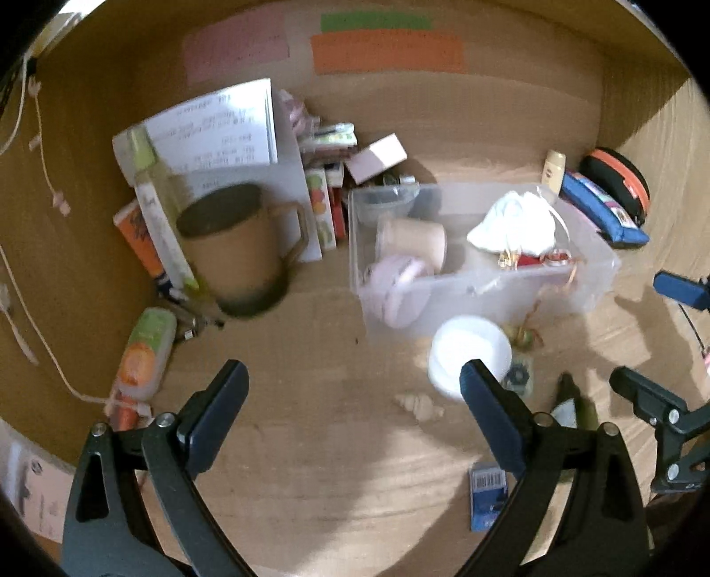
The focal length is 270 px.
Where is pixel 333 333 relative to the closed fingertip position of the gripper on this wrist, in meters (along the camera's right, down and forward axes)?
(-0.019, 0.007, 0.118)

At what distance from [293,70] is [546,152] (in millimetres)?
432

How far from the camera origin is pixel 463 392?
10.6cm

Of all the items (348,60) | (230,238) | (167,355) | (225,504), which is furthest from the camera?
(348,60)

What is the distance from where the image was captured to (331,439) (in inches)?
6.96

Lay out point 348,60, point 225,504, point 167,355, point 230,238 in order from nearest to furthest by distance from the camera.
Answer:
point 225,504 < point 230,238 < point 167,355 < point 348,60

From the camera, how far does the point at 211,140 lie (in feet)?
0.60

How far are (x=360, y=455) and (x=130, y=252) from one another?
327 mm

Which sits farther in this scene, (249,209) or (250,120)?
(249,209)

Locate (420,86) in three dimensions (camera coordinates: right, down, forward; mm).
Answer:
(90, -276, 294)

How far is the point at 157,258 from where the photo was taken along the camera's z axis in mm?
281

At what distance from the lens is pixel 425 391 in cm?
19.7

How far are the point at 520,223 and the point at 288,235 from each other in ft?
0.81

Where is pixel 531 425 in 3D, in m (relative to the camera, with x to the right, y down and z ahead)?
(0.053, 0.042, 0.062)

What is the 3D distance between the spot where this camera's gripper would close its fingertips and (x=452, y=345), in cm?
9.5

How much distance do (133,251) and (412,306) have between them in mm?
322

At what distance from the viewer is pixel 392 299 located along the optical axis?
0.623ft

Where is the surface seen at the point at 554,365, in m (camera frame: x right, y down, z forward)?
(0.178, 0.070, 0.190)

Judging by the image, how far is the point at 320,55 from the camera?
0.840ft

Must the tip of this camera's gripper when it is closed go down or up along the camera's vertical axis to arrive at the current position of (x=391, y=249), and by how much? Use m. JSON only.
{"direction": "up", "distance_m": 0.068}

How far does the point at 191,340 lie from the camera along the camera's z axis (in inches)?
10.00

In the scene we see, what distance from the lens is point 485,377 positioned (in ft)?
0.30

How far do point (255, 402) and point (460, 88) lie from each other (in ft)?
1.49

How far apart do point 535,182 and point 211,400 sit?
54.7 cm

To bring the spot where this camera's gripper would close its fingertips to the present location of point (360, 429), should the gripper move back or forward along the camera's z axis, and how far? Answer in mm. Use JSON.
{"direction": "forward", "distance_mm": 50}

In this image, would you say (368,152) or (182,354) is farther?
(368,152)
